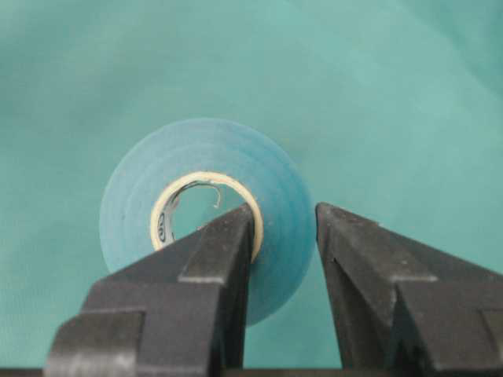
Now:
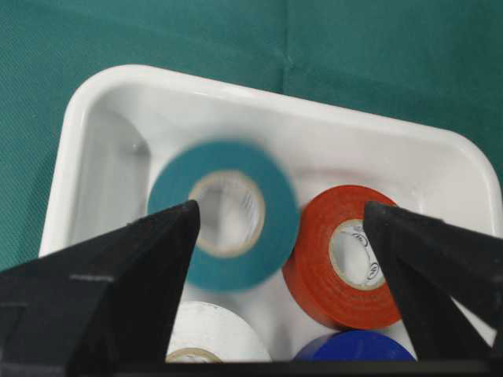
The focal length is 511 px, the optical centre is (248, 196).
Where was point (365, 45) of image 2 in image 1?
out of view
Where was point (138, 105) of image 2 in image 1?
out of view
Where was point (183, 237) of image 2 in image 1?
on the gripper
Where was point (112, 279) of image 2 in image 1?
on the gripper
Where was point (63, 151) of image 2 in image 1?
out of view
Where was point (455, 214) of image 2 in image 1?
out of view
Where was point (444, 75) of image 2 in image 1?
out of view
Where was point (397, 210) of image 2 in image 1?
on the gripper
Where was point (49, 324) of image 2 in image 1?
on the gripper
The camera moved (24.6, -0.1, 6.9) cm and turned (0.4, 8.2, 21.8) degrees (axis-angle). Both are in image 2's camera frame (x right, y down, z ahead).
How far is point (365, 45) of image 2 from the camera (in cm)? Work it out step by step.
In image 1: out of view, so can't triangulate
Depth by eye ≈ 33.0 cm
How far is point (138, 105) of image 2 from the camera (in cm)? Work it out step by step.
In image 1: out of view, so can't triangulate
Depth by eye ≈ 23.4 cm
